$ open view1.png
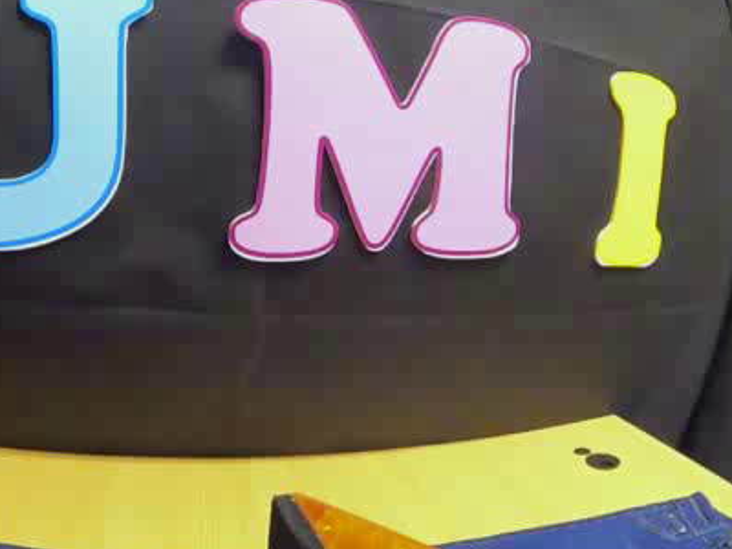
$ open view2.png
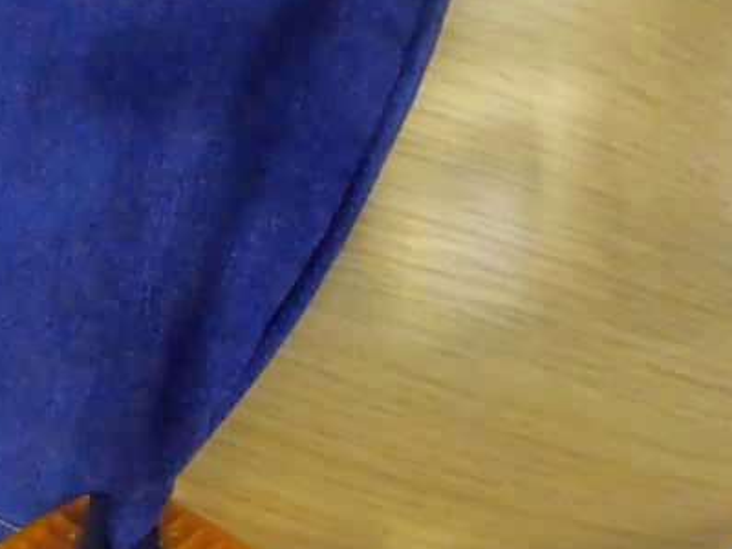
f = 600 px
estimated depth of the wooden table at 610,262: 11.9 centimeters
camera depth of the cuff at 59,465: 12.6 centimeters
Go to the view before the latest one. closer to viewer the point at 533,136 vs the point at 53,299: the point at 53,299
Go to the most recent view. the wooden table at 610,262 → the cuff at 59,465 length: 13.9 centimeters
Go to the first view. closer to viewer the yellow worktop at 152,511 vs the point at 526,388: the yellow worktop at 152,511
